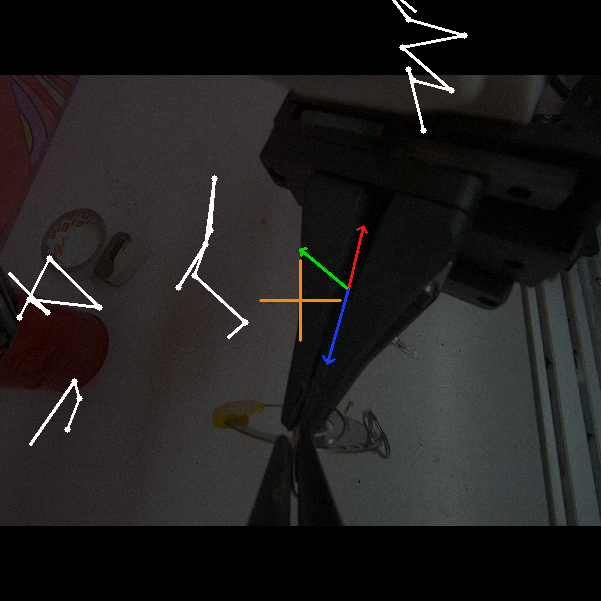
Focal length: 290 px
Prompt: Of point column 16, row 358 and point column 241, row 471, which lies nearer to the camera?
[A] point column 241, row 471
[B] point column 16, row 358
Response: B

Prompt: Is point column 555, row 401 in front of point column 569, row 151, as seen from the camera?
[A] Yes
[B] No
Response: B

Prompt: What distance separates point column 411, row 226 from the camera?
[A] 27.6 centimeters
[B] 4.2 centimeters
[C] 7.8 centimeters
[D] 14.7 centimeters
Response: C

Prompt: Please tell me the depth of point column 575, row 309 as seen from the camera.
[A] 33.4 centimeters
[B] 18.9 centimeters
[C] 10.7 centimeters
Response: A

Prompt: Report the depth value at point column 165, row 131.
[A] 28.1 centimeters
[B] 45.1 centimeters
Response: B

